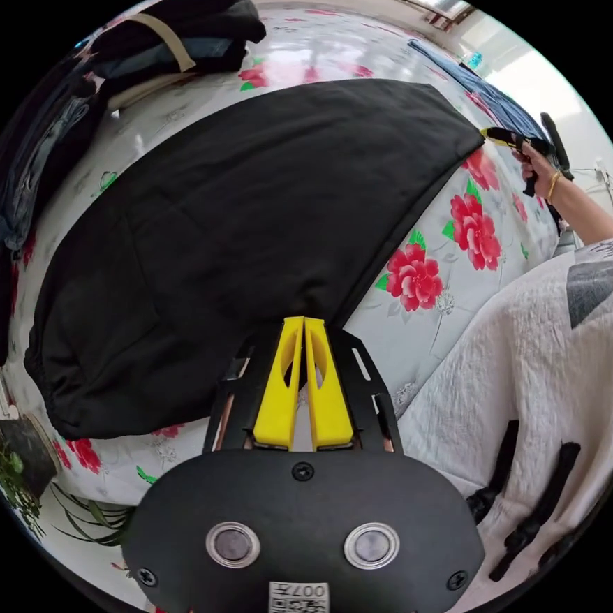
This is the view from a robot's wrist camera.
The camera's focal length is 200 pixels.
Prompt: Tell me which of point [248, 396] and point [133, 294] is more distant from the lens. Return JSON.
Response: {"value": "point [133, 294]"}

Prompt: Tell me which of point [269, 416] and point [156, 340] is more distant from the lens. Return JSON.
Response: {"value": "point [156, 340]"}

Prompt: How far from the camera would you say point [337, 224] is, in cm? A rough figure will do. Return JSON.
Response: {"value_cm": 18}

Prompt: Tell me if point [353, 231] is nearer to the camera than 30 cm. Return JSON.
Response: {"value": true}

Prompt: How far back from the lens is point [422, 282], in cm? A rough figure will do. Return JSON.
Response: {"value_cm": 21}

